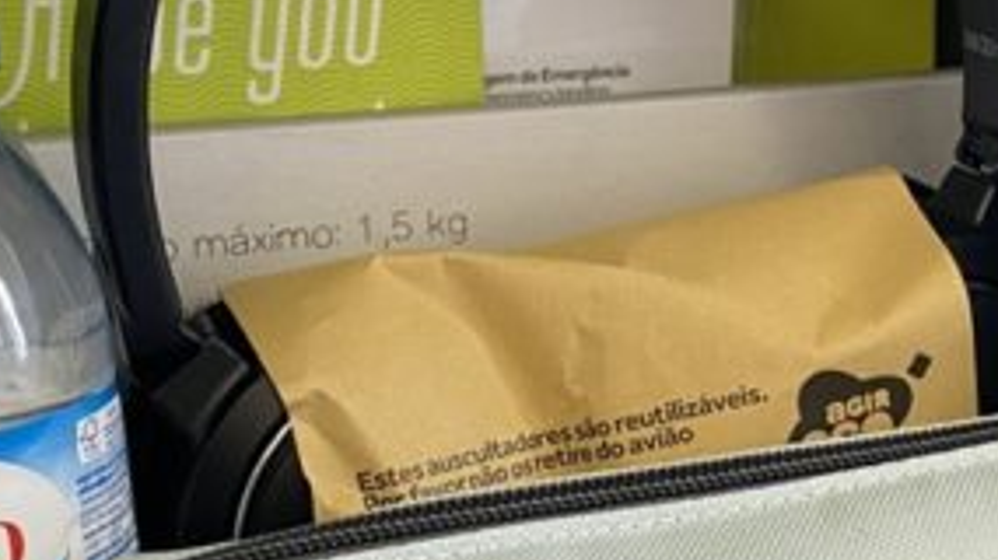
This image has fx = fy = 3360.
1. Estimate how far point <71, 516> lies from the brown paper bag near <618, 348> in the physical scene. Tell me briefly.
They're about 9.1 centimetres apart.
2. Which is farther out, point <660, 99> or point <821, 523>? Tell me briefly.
Point <660, 99> is the more distant one.
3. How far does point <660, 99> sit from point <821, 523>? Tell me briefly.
I get 13.1 centimetres.
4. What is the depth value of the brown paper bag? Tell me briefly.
The brown paper bag sits about 50.1 centimetres away.
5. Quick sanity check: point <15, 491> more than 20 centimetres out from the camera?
Yes.
